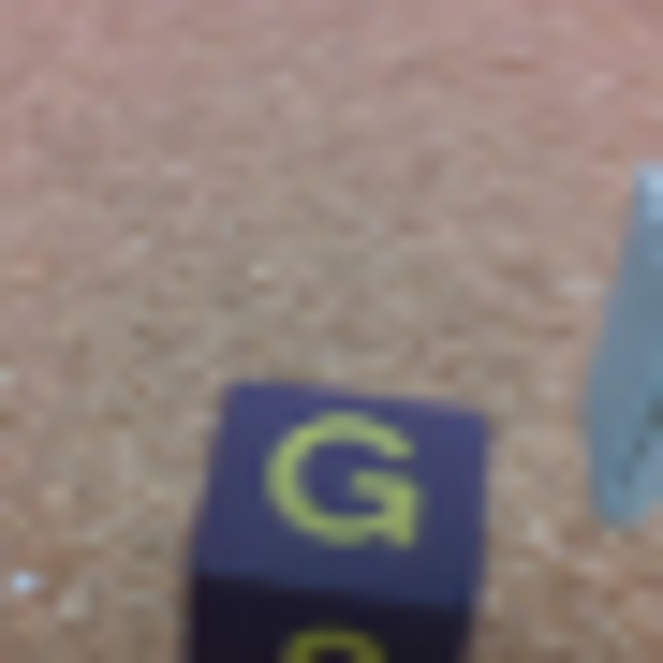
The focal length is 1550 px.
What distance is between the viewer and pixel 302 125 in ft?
1.000

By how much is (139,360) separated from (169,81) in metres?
0.081

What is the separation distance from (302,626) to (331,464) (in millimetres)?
21

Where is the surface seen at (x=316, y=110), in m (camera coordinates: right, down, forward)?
(-0.003, -0.043, 0.309)

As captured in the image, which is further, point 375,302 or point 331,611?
point 375,302

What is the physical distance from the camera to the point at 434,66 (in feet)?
1.064

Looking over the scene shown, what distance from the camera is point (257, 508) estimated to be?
18.2cm

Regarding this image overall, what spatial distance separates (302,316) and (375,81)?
75mm

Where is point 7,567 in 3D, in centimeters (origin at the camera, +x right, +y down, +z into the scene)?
(-4.6, 3.4, 21.7)

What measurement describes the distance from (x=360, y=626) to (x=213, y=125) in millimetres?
148

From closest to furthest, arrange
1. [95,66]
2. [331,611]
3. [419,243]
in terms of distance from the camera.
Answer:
[331,611], [419,243], [95,66]

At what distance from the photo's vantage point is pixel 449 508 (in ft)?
0.604

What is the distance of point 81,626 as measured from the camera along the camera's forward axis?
0.211 metres

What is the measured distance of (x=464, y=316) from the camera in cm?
26.7

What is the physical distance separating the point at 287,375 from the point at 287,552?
7.7 centimetres

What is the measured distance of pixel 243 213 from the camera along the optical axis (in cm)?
28.3

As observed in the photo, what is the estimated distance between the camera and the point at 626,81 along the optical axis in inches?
12.84

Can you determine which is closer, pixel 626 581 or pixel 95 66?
pixel 626 581

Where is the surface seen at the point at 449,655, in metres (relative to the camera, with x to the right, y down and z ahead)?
(0.014, 0.038, 0.178)

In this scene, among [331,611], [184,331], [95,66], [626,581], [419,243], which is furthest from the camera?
[95,66]

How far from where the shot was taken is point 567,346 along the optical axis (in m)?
0.264

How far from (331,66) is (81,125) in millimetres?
55
